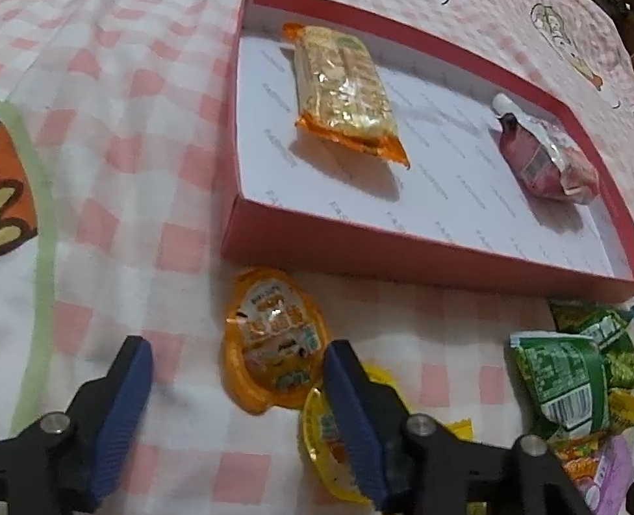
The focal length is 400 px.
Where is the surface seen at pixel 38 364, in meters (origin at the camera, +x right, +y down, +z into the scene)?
(-0.084, 0.035, 0.097)

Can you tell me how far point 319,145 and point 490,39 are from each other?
42.9cm

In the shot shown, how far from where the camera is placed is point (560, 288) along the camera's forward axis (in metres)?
0.174

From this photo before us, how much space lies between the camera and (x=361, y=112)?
0.556ft

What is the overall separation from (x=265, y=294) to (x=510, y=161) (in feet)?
0.638

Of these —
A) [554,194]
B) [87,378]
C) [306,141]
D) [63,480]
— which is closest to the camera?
[63,480]

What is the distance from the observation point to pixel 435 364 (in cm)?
14.9

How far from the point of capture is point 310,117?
16.2cm

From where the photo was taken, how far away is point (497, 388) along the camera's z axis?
0.156m

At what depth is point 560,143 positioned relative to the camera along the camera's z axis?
220 mm

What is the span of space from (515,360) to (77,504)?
175 millimetres

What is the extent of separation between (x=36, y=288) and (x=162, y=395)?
55mm

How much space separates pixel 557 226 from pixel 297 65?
190mm

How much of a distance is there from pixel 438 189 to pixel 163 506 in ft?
0.591

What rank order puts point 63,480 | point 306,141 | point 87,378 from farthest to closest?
point 306,141 → point 87,378 → point 63,480

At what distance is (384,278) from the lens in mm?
149

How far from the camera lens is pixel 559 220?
0.233m

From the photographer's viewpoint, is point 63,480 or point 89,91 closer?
point 63,480

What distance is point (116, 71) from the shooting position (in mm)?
151

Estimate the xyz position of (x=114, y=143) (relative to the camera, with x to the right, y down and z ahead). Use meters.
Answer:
(-0.078, -0.045, 0.136)

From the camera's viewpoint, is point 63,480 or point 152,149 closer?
point 63,480

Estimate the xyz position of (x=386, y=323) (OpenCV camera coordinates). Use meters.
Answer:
(0.027, 0.025, 0.148)
